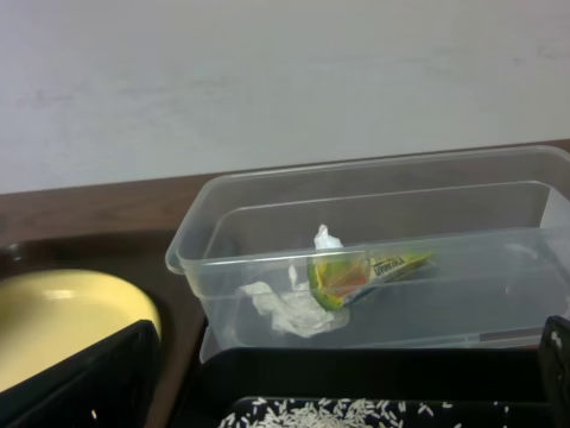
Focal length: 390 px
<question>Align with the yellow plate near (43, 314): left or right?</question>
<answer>Left</answer>
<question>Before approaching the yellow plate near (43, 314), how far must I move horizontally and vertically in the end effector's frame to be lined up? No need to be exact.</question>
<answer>Left: 28 centimeters; down: 16 centimeters</answer>
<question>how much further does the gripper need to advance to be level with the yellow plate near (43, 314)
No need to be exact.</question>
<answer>About 21 centimeters</answer>
